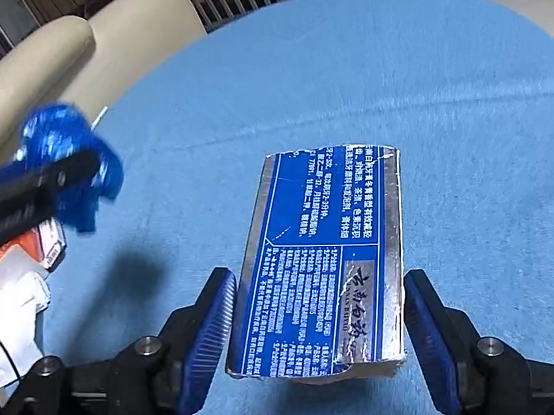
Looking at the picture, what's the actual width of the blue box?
Approximately 5.4 cm.
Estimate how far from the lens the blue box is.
Approximately 11.1 cm.
